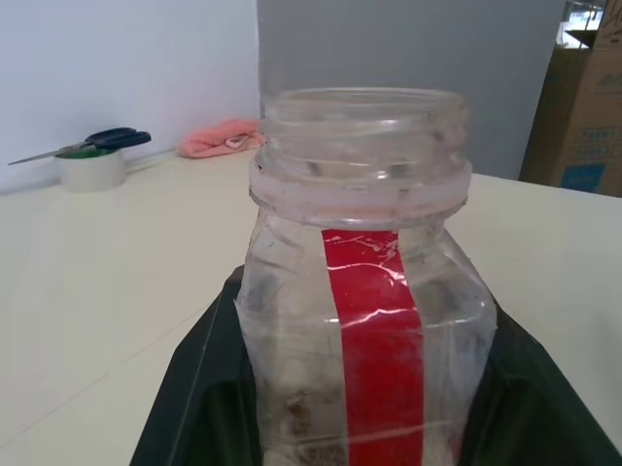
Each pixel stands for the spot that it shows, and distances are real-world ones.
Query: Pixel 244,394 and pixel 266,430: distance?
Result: ~1 centimeter
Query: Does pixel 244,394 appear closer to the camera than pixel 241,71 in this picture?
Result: Yes
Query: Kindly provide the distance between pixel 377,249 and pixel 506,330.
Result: ~3 centimeters
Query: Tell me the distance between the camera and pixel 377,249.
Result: ~7 centimeters
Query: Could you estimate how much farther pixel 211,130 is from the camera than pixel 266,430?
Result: ~63 centimeters
